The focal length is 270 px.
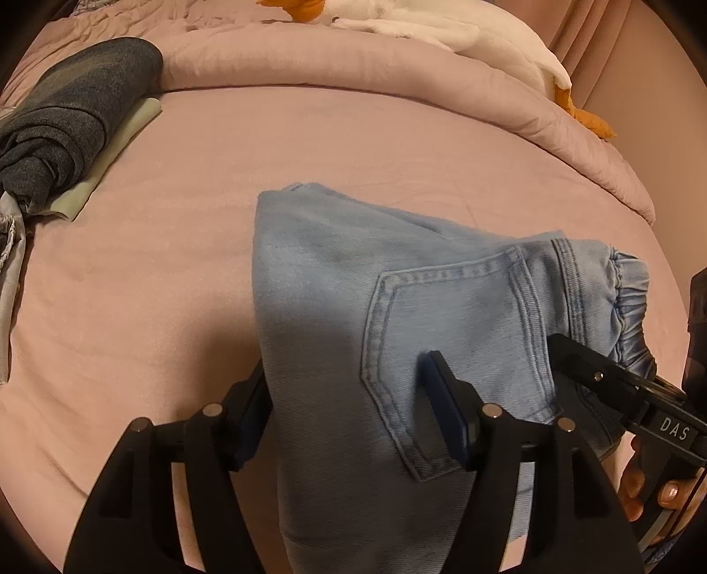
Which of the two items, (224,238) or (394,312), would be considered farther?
(224,238)

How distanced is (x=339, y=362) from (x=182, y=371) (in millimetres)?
72

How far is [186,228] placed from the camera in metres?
0.134

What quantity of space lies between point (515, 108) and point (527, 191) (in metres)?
0.169

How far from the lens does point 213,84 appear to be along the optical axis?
0.212 meters

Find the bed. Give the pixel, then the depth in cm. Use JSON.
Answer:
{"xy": [177, 287], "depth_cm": 11.8}

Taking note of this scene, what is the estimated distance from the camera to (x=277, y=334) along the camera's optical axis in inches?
3.83

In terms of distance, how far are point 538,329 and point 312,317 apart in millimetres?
110

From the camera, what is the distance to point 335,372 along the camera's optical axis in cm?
9.6

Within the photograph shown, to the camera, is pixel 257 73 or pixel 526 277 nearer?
pixel 526 277

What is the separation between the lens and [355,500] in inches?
3.04

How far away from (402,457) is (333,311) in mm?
64

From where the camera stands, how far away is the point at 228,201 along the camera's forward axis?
14.9cm

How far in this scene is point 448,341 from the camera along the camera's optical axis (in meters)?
0.113

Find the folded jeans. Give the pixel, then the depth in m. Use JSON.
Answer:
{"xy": [376, 353], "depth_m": 0.103}

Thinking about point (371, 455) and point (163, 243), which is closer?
point (371, 455)

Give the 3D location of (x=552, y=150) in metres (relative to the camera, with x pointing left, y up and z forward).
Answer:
(-0.322, 0.226, 0.315)

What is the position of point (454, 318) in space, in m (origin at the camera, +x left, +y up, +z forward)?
(-0.045, -0.013, 0.117)

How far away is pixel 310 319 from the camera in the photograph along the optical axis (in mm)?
102
